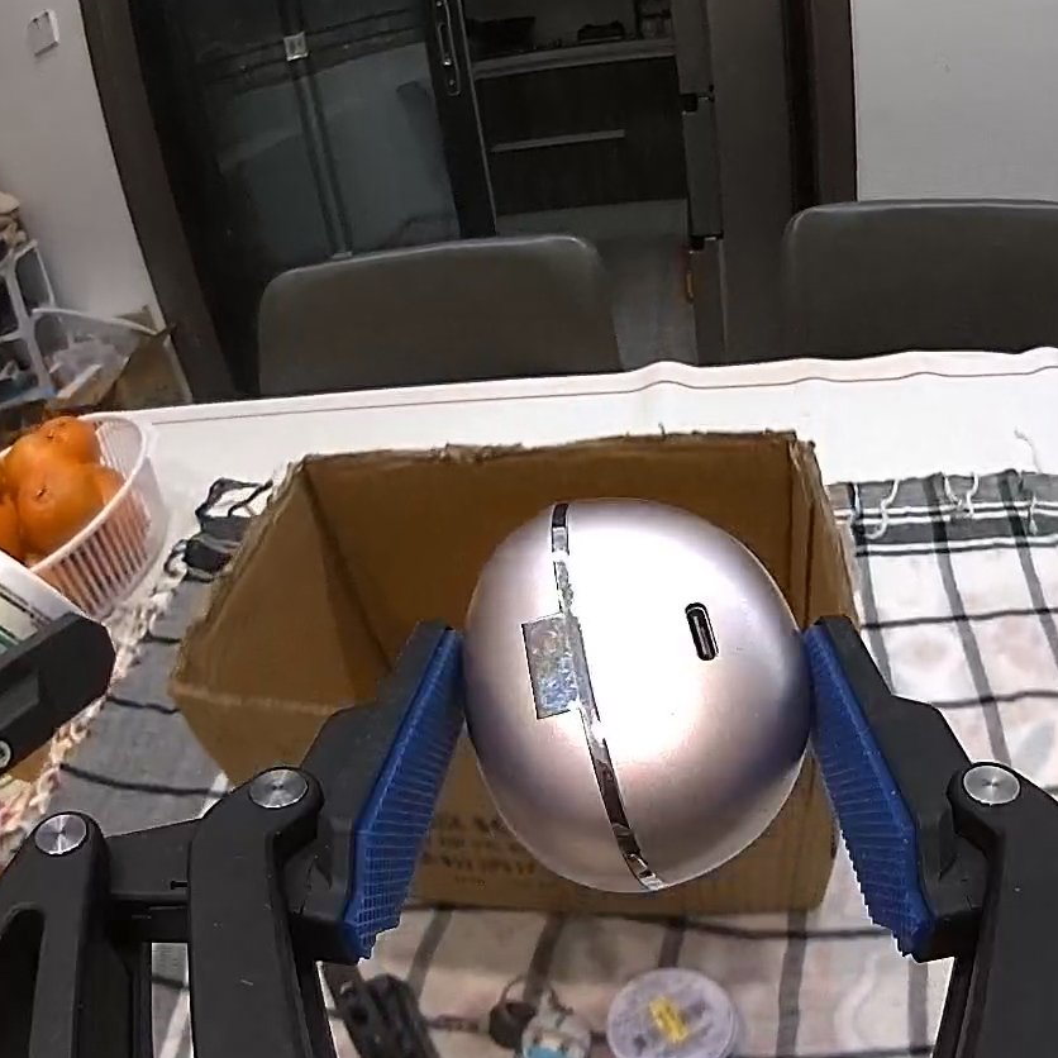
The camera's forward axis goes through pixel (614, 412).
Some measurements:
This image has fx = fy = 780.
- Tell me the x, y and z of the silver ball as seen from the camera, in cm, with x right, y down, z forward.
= [0.2, 3.8, 9.5]
